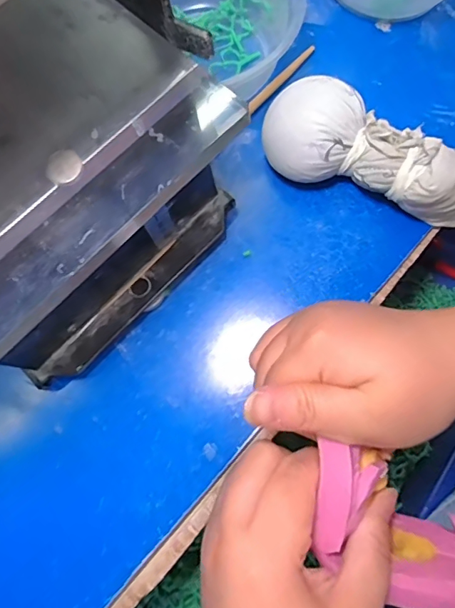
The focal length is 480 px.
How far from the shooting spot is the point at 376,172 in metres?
0.27

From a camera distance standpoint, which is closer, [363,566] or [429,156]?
[363,566]

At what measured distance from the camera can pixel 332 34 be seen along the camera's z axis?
1.089 feet

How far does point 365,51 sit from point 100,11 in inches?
9.07

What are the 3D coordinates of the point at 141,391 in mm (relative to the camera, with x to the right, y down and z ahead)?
(-50, 50, 290)

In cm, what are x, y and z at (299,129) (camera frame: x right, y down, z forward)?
(4.3, -10.3, 27.1)

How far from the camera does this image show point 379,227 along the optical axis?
29.5 centimetres

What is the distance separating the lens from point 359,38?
0.33 m

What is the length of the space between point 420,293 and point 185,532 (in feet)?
0.90

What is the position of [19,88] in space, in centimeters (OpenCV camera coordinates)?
(-7.2, -7.5, 16.4)

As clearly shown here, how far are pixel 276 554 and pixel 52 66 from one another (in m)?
0.20

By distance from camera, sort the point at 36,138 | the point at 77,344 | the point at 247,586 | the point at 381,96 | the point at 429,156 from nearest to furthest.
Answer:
the point at 36,138, the point at 247,586, the point at 429,156, the point at 77,344, the point at 381,96

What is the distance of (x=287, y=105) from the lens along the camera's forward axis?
27.7cm

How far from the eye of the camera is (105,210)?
14.7 centimetres

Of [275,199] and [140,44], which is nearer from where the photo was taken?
[140,44]

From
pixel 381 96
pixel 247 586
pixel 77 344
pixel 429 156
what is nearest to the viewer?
pixel 247 586

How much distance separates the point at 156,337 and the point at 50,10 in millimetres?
181

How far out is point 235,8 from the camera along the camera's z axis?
1.067ft

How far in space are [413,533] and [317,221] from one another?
17.8 centimetres

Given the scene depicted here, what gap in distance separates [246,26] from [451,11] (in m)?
0.15

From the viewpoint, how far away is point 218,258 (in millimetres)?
302

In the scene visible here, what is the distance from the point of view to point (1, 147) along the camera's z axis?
6.22 inches

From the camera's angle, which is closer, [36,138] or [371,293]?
[36,138]
